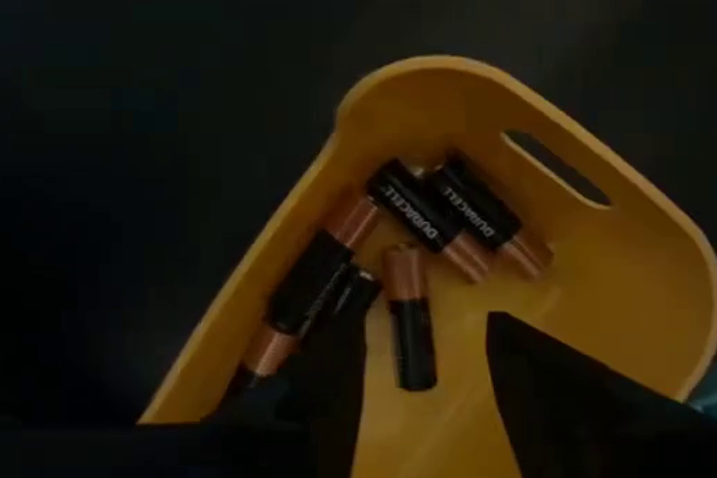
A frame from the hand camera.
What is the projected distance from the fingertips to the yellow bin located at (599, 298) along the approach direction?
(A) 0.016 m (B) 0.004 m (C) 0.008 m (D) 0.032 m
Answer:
D
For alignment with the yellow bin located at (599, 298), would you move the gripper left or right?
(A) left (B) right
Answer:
B
